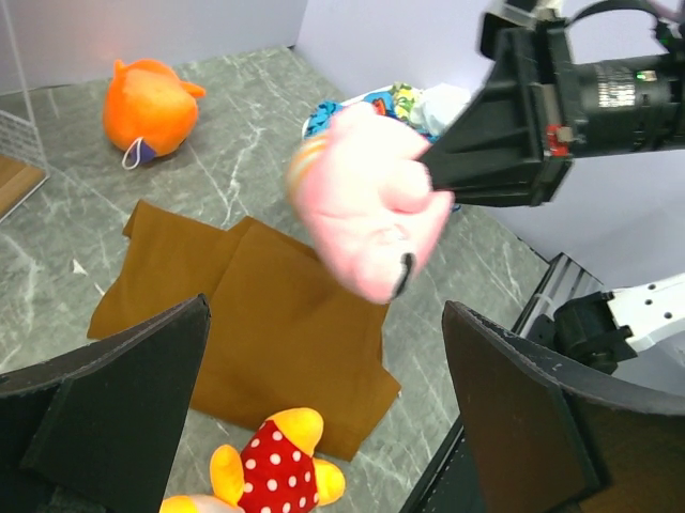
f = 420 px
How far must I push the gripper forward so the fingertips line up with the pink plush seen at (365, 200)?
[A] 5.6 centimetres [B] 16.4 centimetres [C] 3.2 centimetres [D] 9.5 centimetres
D

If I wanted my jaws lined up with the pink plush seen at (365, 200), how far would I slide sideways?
1.8 centimetres right

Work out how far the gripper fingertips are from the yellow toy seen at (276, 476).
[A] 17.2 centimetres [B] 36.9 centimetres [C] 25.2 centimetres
C

